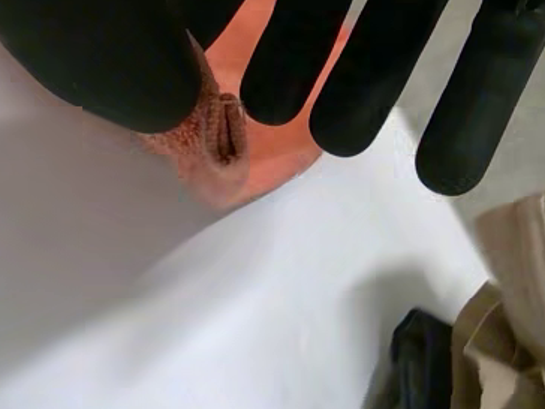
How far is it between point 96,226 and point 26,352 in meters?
0.054

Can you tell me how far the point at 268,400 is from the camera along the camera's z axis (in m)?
0.261

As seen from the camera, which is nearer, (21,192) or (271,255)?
(21,192)

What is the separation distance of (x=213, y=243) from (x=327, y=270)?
0.308 ft

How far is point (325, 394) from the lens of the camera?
0.955ft

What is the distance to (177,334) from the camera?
23.6cm

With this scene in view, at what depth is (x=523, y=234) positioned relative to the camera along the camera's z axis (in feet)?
0.796

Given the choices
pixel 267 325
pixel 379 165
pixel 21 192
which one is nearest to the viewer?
pixel 21 192

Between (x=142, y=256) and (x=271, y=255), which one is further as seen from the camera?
(x=271, y=255)

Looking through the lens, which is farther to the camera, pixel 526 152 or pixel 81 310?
pixel 526 152

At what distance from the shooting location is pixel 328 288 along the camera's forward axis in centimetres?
33.8

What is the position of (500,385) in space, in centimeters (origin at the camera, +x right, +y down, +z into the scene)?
(9.0, 7.1, 23.6)

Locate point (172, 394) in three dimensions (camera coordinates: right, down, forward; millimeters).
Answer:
(-37, 71, 224)

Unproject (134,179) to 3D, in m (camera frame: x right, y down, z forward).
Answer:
(-0.058, -0.011, 0.245)

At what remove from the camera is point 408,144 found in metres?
0.579

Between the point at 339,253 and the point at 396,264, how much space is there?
0.238ft

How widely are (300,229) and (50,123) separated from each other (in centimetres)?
16.3

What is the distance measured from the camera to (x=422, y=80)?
0.603 m

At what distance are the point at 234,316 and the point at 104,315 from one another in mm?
70

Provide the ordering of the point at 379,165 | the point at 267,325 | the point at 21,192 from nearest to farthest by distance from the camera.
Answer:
the point at 21,192 → the point at 267,325 → the point at 379,165

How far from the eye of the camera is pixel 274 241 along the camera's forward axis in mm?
317

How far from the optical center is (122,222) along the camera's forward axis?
234mm

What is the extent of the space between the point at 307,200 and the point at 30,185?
0.626ft
